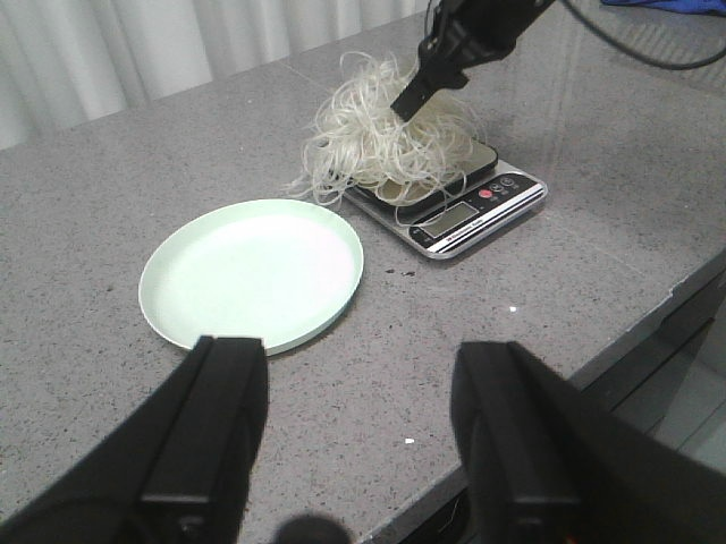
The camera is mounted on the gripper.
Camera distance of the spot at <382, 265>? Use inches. The camera sees the spot at <382, 265> at a depth of 18.8 inches.
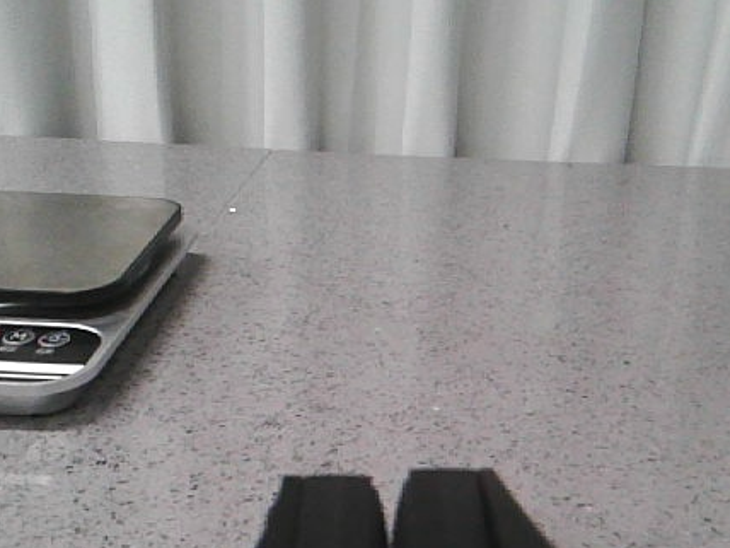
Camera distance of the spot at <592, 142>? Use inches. The camera sees the spot at <592, 142> at a depth of 30.5 inches.
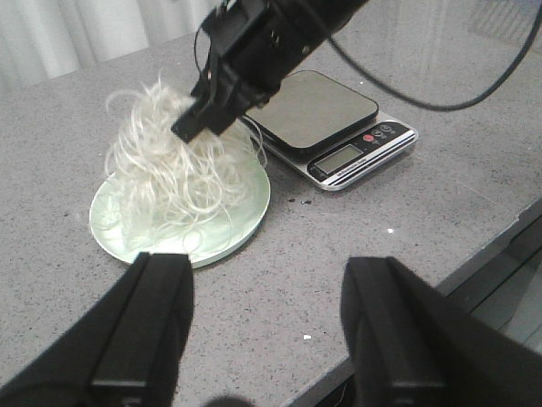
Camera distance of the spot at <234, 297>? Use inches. The camera sees the spot at <234, 297> at a depth of 15.4 inches.
